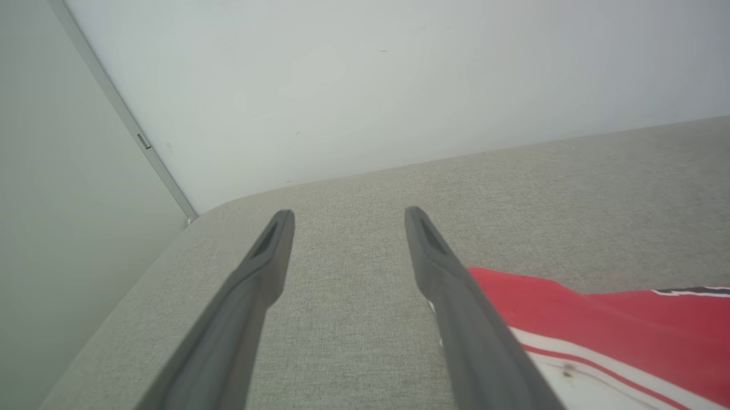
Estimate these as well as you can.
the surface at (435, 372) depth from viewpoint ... 7.3 inches
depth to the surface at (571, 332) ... 7.4 inches
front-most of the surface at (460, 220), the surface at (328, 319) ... The surface at (328, 319)
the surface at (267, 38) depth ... 20.4 inches
